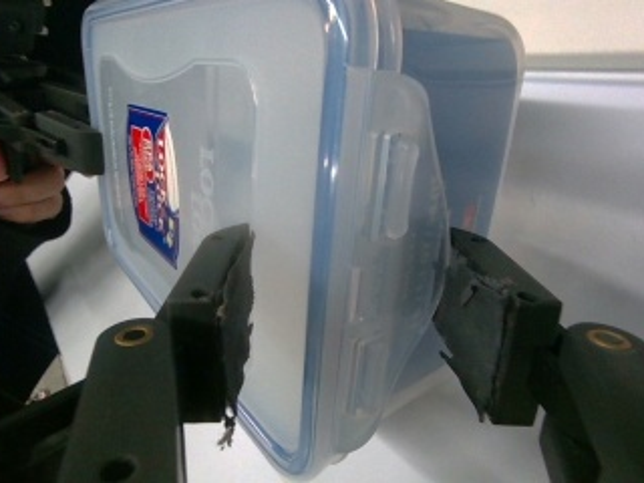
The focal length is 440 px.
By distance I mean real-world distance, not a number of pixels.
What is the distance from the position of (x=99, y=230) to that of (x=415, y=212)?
386mm

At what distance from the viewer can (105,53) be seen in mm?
193

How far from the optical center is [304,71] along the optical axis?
0.249 ft

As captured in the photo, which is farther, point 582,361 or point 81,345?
point 81,345

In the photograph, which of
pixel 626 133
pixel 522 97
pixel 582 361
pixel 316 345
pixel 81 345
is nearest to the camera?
pixel 582 361

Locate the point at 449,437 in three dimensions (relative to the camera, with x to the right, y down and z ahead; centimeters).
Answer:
(4.2, 6.4, 14.5)

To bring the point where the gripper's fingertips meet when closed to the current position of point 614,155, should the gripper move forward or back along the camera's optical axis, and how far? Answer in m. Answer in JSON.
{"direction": "forward", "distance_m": 0.044}

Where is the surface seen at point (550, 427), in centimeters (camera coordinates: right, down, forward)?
(3.5, 2.9, 6.9)

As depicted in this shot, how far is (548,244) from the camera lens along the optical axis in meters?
0.156

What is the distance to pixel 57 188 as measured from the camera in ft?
0.984

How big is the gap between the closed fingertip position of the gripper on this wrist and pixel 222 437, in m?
0.131

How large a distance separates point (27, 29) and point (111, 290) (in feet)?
0.611

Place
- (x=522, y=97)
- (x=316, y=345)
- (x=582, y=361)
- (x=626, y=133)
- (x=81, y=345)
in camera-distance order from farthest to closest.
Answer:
(x=81, y=345)
(x=522, y=97)
(x=626, y=133)
(x=316, y=345)
(x=582, y=361)

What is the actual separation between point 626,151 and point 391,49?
12.4 cm

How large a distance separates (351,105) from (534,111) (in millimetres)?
142

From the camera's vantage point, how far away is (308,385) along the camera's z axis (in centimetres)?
8.8

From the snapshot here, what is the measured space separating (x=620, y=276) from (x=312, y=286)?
0.354 ft

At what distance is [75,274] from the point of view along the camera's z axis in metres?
0.387

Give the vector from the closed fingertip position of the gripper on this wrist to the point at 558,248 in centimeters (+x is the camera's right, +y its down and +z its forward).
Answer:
(7.8, -0.4, 4.1)

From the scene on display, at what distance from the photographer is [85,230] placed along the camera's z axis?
0.419 m

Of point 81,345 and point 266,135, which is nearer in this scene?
point 266,135

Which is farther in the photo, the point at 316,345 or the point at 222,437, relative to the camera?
the point at 222,437

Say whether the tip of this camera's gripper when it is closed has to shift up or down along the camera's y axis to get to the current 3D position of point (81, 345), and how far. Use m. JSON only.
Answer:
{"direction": "down", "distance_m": 0.072}

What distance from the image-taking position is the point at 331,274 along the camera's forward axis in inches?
3.21

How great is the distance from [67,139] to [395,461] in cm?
20.9

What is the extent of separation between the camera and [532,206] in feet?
0.543

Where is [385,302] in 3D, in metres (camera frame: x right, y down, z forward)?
(0.013, 0.012, 0.090)
